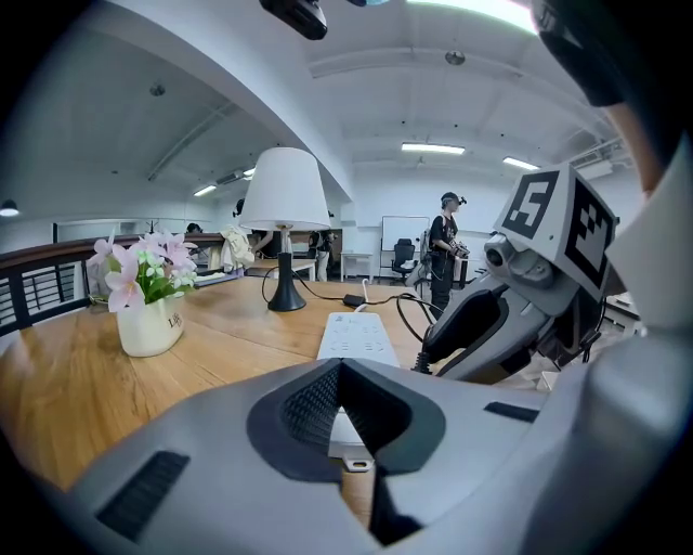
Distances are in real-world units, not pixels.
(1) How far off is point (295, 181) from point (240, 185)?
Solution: 569 cm
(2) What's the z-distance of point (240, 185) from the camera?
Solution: 422 cm
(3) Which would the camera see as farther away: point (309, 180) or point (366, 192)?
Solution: Point (366, 192)
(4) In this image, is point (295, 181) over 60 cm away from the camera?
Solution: No
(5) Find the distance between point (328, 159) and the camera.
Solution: 232 cm
